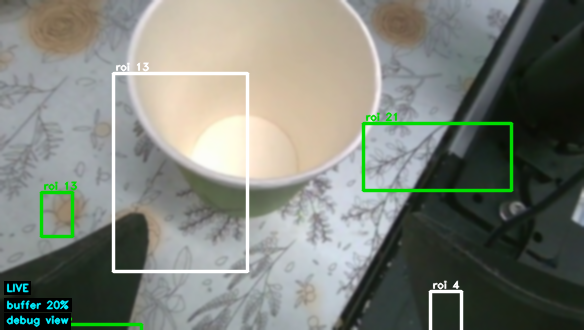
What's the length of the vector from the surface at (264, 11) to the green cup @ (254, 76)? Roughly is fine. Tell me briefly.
My estimate is 4 centimeters.
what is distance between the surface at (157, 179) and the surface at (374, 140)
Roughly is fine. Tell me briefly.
Straight line: 13 centimeters.
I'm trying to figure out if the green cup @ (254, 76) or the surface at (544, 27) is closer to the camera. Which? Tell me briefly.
The green cup @ (254, 76).
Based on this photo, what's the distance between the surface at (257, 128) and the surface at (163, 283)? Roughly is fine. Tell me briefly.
Looks like 10 centimeters.
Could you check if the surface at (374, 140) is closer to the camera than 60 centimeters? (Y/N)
Y.
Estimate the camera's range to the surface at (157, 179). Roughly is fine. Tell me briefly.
It's roughly 24 centimeters from the lens.
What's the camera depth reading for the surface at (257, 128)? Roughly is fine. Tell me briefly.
About 25 centimeters from the camera.
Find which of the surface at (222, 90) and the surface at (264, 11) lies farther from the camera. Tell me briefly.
the surface at (222, 90)
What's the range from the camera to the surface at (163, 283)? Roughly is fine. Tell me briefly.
Approximately 22 centimeters.
